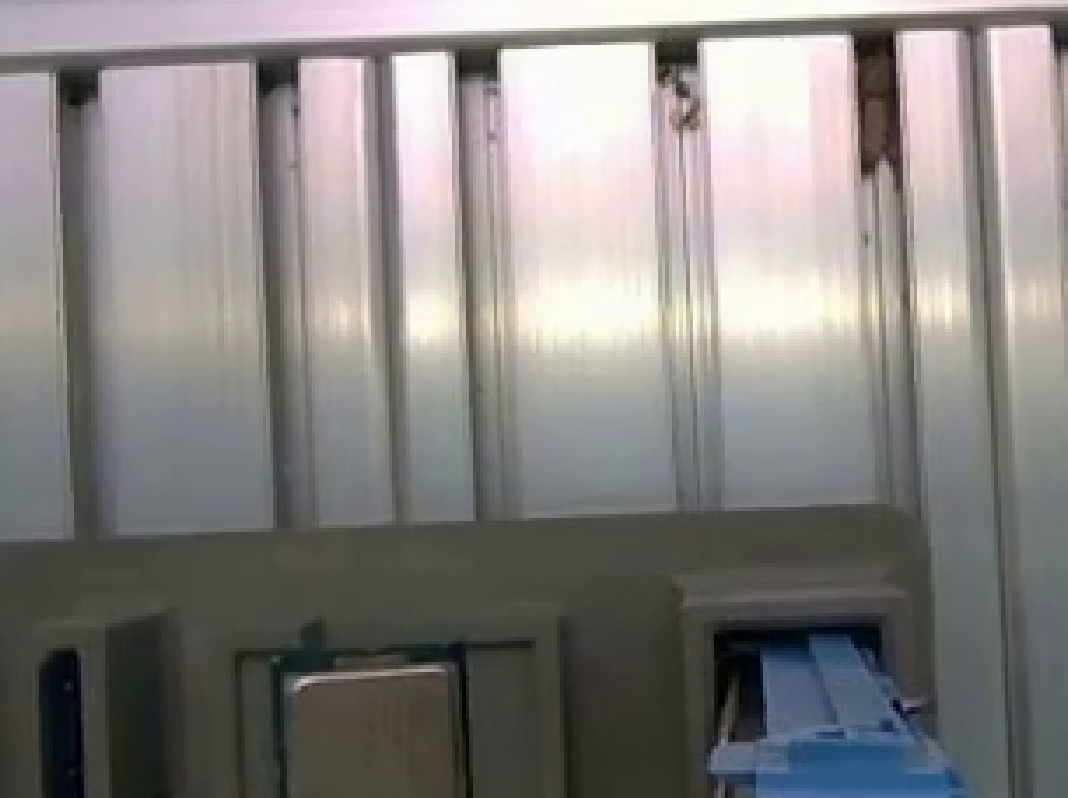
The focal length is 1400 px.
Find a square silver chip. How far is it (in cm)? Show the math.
Pixel: (369, 736)
Opposite edges: (285, 750), (460, 750)
Span in pixels = 460 - 285 = 175 px
Actual span: about 3.1 cm
Depth = focal length * actual span / span in pixels = 1400 * 3.1 / 175 = 24.8 cm
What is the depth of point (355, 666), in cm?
25.9
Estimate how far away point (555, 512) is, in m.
0.28
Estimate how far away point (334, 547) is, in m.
0.27
